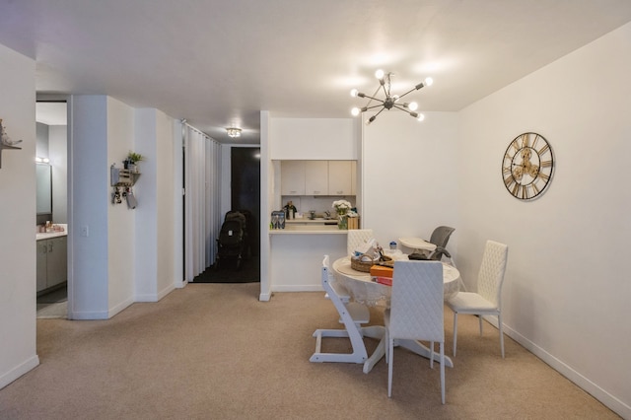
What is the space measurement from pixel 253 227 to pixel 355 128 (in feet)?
11.7

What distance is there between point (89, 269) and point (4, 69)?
221cm

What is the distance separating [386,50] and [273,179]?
3038 mm

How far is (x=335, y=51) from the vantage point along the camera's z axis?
8.40 feet

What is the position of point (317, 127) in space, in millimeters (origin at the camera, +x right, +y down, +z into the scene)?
(38, -1255, 4688)

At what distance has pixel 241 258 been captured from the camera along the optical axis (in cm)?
635

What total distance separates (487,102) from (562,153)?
1328 millimetres

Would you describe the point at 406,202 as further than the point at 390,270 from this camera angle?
Yes

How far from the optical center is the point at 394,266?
2.24 meters

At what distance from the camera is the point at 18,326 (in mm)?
2553

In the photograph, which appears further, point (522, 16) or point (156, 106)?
point (156, 106)

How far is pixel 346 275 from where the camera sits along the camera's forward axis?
2.66 m

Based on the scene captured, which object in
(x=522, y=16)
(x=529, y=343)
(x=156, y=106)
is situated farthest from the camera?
(x=156, y=106)

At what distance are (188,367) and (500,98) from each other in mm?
4192

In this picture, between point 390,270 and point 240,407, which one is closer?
point 240,407

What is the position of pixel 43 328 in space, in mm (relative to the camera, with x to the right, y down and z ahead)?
(-3019, 1320, 3418)

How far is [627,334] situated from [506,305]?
1.23 metres

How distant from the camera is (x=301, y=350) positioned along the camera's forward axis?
2941mm

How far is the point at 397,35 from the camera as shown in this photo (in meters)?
2.29

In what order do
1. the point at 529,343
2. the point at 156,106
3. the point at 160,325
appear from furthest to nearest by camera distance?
1. the point at 156,106
2. the point at 160,325
3. the point at 529,343

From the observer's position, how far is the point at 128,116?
4129mm

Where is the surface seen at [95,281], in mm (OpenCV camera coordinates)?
(-2643, 858, 3689)

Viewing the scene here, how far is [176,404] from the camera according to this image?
218 cm
